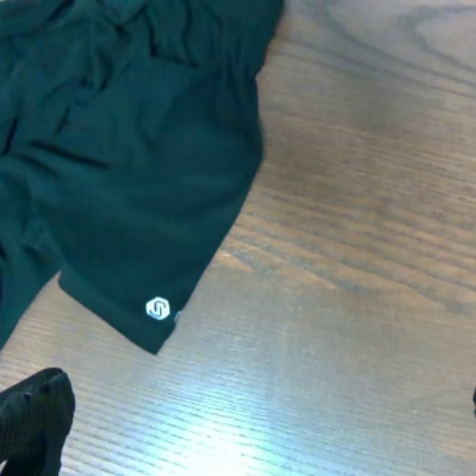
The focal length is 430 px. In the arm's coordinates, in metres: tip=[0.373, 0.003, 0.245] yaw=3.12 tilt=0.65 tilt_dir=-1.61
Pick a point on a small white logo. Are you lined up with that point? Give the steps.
Small white logo: pixel (159, 304)
Going straight down, the gripper lands at: (269, 343)
Offset right in the picture ≈ -0.089 m
Offset up in the picture ≈ 0.029 m
Picture right, in the arm's axes = (cos(yaw), sin(yaw)) = (cos(3.12), sin(3.12)) = (-1.000, 0.022)
Picture up, in the arm's axes = (-sin(yaw), cos(yaw)) = (-0.022, -1.000)
Move = offset right * picture right + offset up * picture up = -0.089 * (-1.000, 0.022) + 0.029 * (-0.022, -1.000) = (0.088, -0.031) m
Goal = tip + move = (0.373, 0.003) + (0.088, -0.031) = (0.461, -0.028) m
Distance to move = sqrt(0.088^2 + (-0.031)^2) = 0.093 m
Lined up (within 0.02 m)? 0.093 >= 0.02, so no
